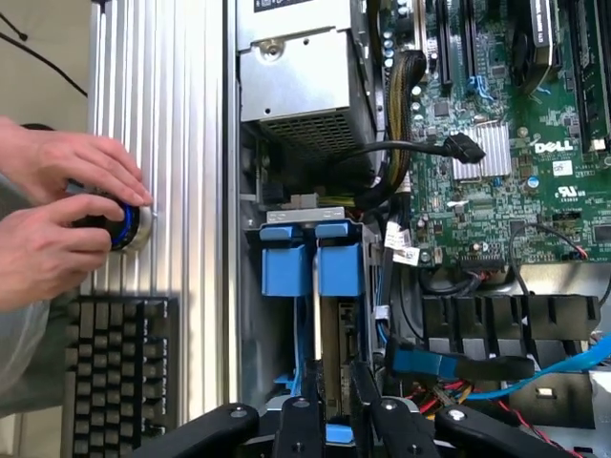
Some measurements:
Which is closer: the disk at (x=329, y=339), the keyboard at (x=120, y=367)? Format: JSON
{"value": "disk"}
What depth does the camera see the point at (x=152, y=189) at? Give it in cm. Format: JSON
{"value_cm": 42.9}
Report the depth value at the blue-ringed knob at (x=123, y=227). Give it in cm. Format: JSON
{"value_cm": 39.5}
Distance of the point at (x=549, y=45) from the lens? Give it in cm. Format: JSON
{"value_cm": 24.4}
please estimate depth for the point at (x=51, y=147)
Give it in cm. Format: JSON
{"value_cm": 36.4}
